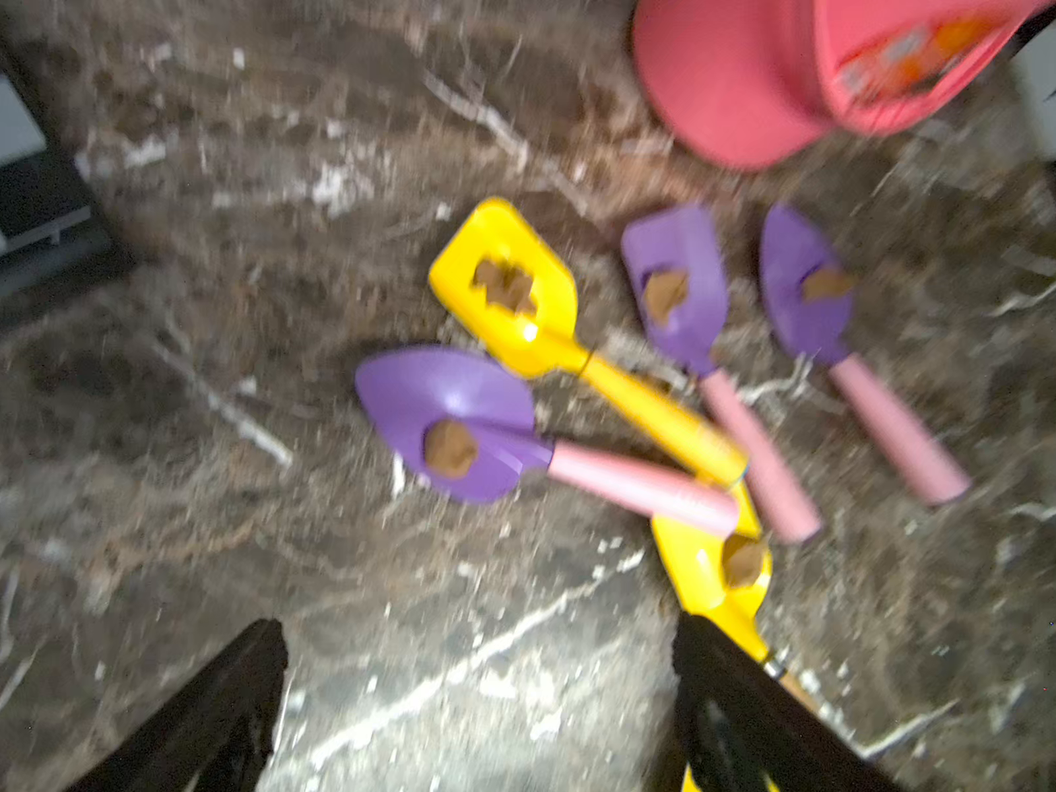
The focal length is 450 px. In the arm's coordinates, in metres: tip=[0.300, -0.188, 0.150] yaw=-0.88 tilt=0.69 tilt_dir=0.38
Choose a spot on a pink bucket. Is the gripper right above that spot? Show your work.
Pink bucket: pixel (758, 72)
Going straight down, the gripper lands at: (405, 541)
Gap right in the image ~ 0.190 m
Gap up in the image ~ 0.244 m
Image right, in the arm's axes = (cos(yaw), sin(yaw)) = (cos(-0.88), sin(-0.88)) = (0.637, -0.771)
Image up, in the arm's axes = (-sin(yaw), cos(yaw)) = (0.771, 0.637)
Move = gap right * image right + gap up * image up = 0.190 * (0.637, -0.771) + 0.244 * (0.771, 0.637) = (0.309, 0.009) m
Target = tip + move = (0.300, -0.188) + (0.309, 0.009) = (0.609, -0.179) m
Length of the move = sqrt(0.309**2 + 0.009**2) = 0.309 m
Lined up (within 0.02 m)? 0.309 >= 0.02, so no
